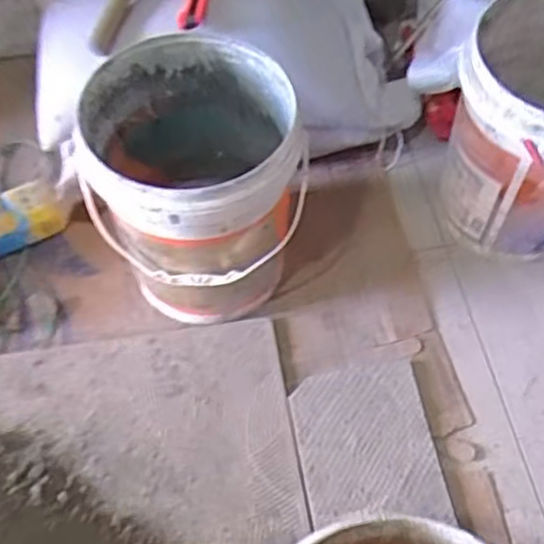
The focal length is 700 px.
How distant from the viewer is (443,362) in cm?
113.8

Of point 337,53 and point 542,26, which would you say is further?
point 337,53

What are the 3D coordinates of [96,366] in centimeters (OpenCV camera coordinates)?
(-28.5, 15.5, 113.9)

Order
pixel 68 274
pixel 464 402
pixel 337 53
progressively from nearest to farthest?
pixel 464 402, pixel 68 274, pixel 337 53

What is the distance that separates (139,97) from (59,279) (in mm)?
350

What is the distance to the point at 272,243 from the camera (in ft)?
3.414

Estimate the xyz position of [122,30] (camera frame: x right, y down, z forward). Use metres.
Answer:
(-0.238, -0.381, 1.179)

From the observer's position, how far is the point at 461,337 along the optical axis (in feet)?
3.810

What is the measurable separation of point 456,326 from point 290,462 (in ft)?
1.204

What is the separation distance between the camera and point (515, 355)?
1.151 metres

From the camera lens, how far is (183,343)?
1.165 m

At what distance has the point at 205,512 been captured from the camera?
1008mm

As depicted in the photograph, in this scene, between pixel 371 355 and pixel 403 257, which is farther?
pixel 403 257

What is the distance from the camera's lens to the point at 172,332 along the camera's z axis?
1.175 meters

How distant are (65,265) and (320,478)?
56.6 centimetres

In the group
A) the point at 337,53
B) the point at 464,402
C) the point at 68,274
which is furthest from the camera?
the point at 337,53

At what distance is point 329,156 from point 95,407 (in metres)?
0.622

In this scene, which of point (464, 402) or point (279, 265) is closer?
point (464, 402)

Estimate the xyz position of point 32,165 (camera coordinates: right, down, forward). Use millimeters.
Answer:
(-435, -188, 1318)

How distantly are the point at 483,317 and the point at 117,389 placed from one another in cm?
61.8

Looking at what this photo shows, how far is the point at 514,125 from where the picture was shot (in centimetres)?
98.0

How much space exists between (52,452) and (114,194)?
40.9 centimetres

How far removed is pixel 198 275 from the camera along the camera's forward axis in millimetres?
1041
